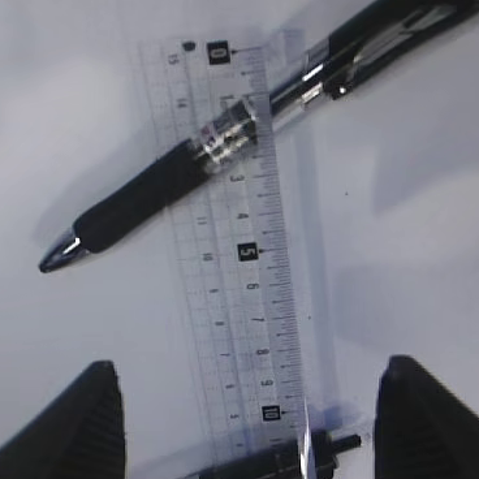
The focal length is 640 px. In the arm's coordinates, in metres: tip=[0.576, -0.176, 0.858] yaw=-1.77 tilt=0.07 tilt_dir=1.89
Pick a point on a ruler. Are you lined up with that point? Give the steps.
Ruler: at (229, 228)
Going straight down, the gripper lands at: (253, 254)
Error right in the picture: about -0.006 m
Error up in the picture: about 0.007 m
Picture right, in the arm's axes = (cos(yaw), sin(yaw)) = (cos(-1.77), sin(-1.77)) = (-0.198, -0.980)
Picture up, in the arm's axes = (-sin(yaw), cos(yaw)) = (0.980, -0.198)
Move = error right * picture right + error up * picture up = -0.006 * (-0.198, -0.980) + 0.007 * (0.980, -0.198) = (0.008, 0.004) m
New position = tip + move = (0.576, -0.176) + (0.008, 0.004) = (0.584, -0.172) m
Distance to move = sqrt(0.008^2 + 0.004^2) = 0.009 m
Lined up (within 0.02 m)? 0.009 < 0.02, so yes
